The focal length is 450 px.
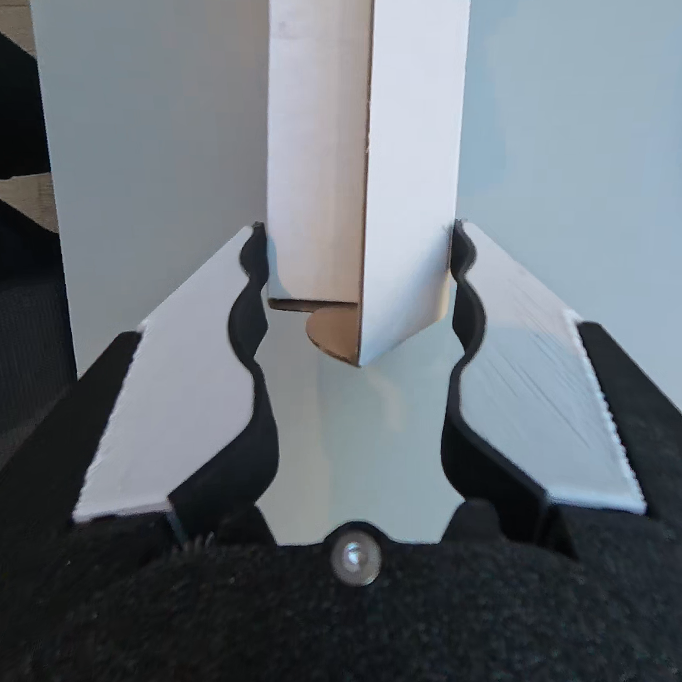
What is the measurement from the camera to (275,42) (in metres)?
0.12

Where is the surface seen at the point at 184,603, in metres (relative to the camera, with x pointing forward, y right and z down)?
(0.054, -0.016, 0.027)

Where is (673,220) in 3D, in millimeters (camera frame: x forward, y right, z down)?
(218, 173, -63)

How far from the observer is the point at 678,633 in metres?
0.05

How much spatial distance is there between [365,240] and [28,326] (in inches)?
8.56

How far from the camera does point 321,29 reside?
112mm

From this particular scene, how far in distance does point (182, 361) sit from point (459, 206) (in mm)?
181

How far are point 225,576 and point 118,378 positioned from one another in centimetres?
4.4

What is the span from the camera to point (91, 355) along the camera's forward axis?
26.5 cm

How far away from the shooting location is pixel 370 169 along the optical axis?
111 millimetres

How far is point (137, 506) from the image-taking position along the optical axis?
0.07m

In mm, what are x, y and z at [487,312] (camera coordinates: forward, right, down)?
(95, 32, -7)

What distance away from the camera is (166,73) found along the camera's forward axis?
0.698ft

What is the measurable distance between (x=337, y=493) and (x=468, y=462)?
219mm

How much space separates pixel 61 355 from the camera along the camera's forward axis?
0.871ft

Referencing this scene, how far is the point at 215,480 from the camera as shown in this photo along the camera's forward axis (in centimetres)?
7.0
